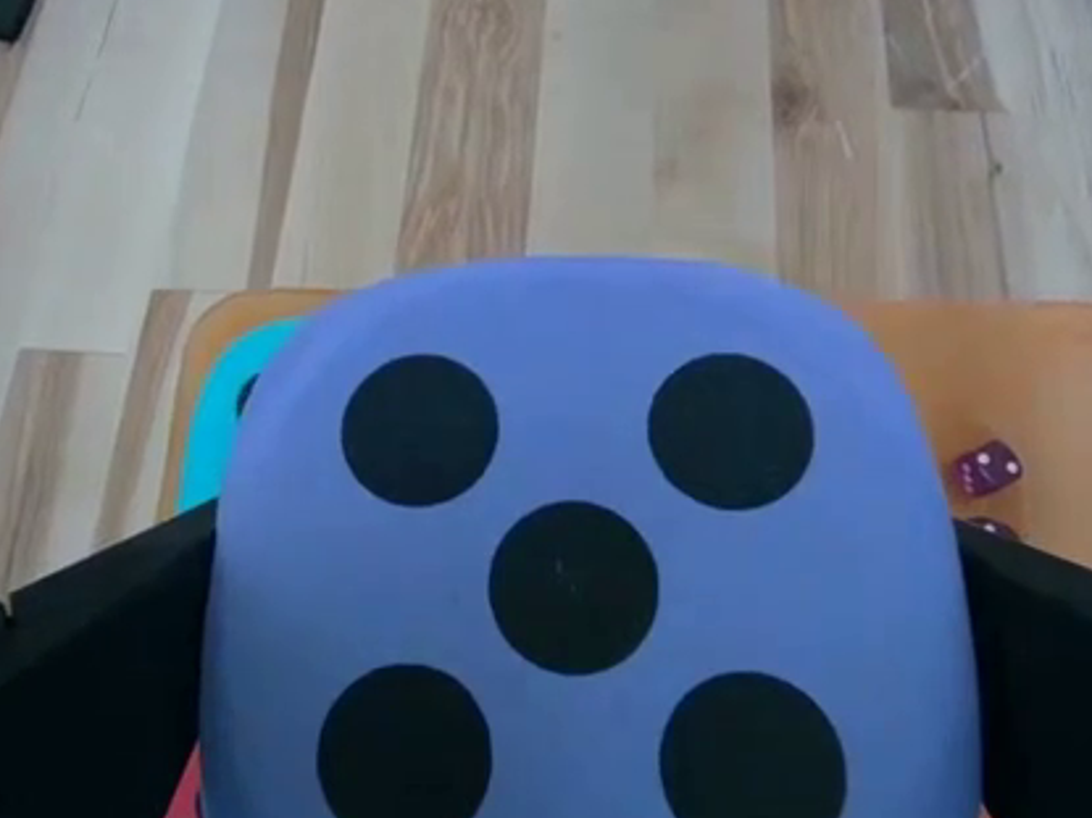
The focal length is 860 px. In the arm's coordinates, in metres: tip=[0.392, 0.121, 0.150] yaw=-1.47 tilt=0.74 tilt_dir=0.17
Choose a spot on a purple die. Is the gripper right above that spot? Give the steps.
Purple die: at (585, 629)
Where the gripper would land: (569, 532)
Gap right in the picture ≈ 0.000 m
Gap up in the picture ≈ -0.015 m
Picture right, in the arm's axes = (cos(yaw), sin(yaw)) = (cos(-1.47), sin(-1.47)) = (0.101, -0.995)
Picture up, in the arm's axes = (-sin(yaw), cos(yaw)) = (0.995, 0.101)
Move = gap right * picture right + gap up * picture up = 0.000 * (0.101, -0.995) + (-0.015) * (0.995, 0.101) = (-0.015, -0.002) m
Goal = tip + move = (0.392, 0.121) + (-0.015, -0.002) = (0.377, 0.119) m
Length of the move = sqrt((-0.015)^2 + (-0.002)^2) = 0.015 m
Lined up (within 0.02 m)? 0.015 < 0.02, so yes
